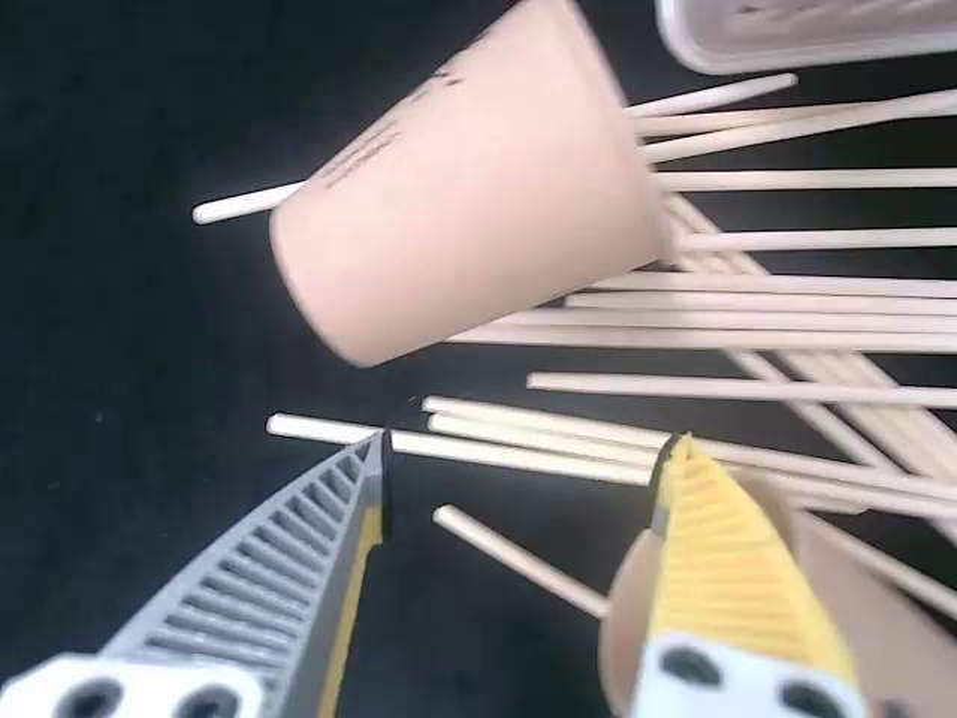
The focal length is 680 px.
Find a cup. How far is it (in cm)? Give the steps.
Location: (464, 195)
Opposite edges: (277, 262), (627, 114)
Apparent span = sqrt((627 - 277)**2 + (262 - 114)**2) = 380 px
True span ~ 9.2 cm
Depth = focal length * true span / apparent span = 680 * 9.2 / 380 = 16.5 cm
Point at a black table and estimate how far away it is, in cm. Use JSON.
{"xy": [135, 374], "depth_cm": 22.5}
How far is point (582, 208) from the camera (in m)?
0.154
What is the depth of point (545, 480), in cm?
22.1
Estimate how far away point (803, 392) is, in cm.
21.5
